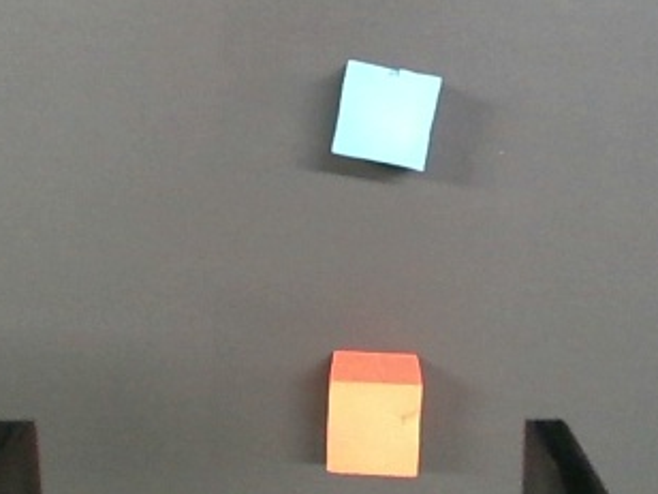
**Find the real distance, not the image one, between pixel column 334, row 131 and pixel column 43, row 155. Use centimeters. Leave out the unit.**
21.1

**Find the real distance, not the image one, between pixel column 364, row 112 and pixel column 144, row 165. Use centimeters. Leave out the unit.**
17.0

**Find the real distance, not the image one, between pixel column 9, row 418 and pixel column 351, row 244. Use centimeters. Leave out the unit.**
28.8

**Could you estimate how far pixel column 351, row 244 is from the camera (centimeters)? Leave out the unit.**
59.3

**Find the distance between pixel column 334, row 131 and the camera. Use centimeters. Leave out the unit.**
57.8

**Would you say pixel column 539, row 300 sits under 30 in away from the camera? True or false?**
true

